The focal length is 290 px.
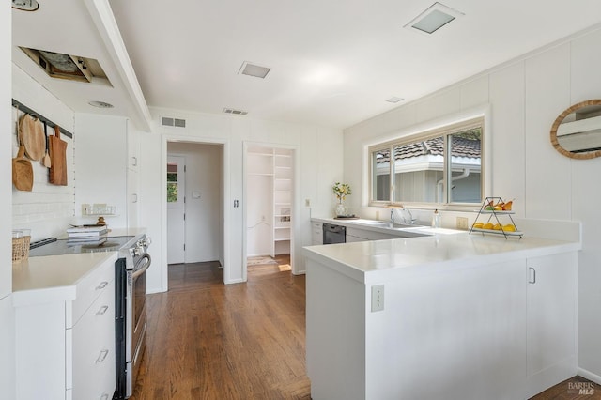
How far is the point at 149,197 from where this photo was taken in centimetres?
378

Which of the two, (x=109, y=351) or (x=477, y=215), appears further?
(x=477, y=215)

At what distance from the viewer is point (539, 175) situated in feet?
7.50

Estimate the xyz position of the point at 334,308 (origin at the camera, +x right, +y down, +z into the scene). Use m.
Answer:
(0.17, 0.55, 1.46)

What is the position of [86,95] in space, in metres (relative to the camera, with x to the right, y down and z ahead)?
(-1.76, -0.86, 2.38)

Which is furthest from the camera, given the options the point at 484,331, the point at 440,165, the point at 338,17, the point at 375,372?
the point at 440,165

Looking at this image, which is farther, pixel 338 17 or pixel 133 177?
pixel 133 177

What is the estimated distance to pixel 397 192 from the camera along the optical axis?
4023 mm

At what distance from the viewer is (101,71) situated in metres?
2.21

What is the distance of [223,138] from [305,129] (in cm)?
133

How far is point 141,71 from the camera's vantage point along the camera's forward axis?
2711 mm

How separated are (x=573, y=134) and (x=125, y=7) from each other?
314cm

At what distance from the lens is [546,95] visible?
2240 millimetres

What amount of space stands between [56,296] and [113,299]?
2.53ft

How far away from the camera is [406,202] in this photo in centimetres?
384

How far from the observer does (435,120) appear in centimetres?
321

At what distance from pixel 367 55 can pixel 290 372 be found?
2533mm

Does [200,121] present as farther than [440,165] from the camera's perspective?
Yes

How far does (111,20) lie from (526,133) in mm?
3032

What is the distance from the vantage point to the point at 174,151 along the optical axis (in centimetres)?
536

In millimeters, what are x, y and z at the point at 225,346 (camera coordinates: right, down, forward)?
(-625, 1231, 2412)

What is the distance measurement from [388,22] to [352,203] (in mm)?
3118

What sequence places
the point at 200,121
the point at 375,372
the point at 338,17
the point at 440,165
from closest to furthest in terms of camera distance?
the point at 375,372, the point at 338,17, the point at 440,165, the point at 200,121
